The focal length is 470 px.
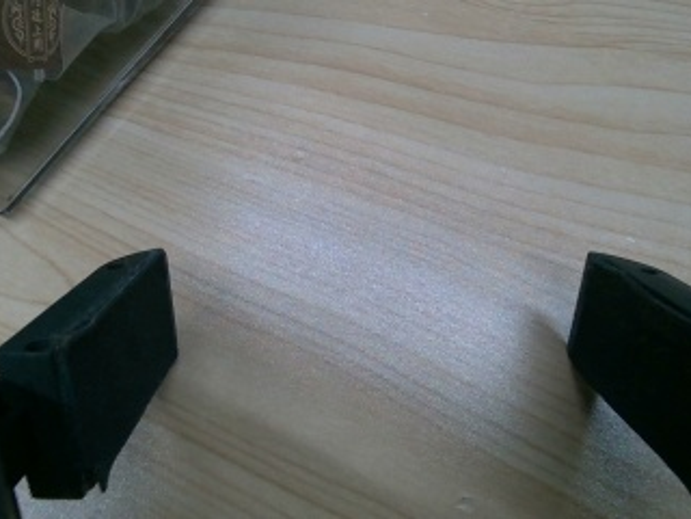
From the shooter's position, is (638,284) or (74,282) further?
(74,282)

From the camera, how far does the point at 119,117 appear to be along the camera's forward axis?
0.124 m

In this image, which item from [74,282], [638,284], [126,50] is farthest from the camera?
[126,50]

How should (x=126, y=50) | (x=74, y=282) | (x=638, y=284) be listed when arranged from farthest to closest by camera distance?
1. (x=126, y=50)
2. (x=74, y=282)
3. (x=638, y=284)

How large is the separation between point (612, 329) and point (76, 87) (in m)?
0.137

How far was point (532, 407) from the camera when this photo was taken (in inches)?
3.77

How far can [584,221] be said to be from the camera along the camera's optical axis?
0.115m

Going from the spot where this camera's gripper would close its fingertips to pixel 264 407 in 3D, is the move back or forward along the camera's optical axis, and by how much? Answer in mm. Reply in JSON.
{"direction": "back", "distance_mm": 19}

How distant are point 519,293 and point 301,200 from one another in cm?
5.5

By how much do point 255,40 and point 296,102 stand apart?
0.092ft

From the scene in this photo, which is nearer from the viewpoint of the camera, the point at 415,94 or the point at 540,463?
the point at 540,463

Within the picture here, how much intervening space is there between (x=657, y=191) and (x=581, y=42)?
0.054 metres

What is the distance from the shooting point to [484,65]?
13.7 cm

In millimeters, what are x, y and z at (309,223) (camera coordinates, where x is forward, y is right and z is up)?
(112, -9, 9)

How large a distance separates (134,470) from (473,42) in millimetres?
142

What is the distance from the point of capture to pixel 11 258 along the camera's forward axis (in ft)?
0.346

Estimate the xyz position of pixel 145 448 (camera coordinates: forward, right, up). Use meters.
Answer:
(0.090, -0.039, -0.037)

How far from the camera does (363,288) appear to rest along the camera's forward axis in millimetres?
105

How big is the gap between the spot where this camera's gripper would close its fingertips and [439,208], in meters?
0.026

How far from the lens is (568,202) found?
11.7 centimetres

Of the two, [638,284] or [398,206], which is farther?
[398,206]

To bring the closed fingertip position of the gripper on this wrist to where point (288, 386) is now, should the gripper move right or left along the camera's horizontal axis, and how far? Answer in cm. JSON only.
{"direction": "left", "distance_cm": 1.7}

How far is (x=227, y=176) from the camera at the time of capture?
0.385 feet

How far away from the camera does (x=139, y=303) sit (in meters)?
0.072

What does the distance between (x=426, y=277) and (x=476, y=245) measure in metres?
0.015

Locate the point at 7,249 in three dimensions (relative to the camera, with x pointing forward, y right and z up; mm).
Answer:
(106, -79, 2)

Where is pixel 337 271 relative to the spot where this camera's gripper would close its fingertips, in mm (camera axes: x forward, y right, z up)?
(-5, -7, 4)
